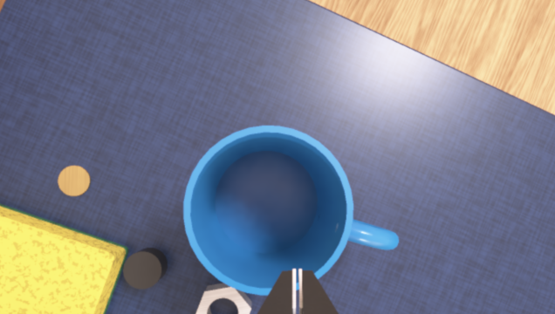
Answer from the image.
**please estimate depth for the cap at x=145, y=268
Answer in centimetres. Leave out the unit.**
27.5

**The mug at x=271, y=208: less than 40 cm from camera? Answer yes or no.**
Yes.

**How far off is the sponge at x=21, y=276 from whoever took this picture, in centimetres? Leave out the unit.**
25.9

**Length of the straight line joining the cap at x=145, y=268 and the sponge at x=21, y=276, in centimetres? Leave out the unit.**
6.9

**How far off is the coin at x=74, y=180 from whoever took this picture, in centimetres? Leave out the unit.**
29.4

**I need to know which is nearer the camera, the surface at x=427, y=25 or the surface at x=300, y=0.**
surface at x=300, y=0

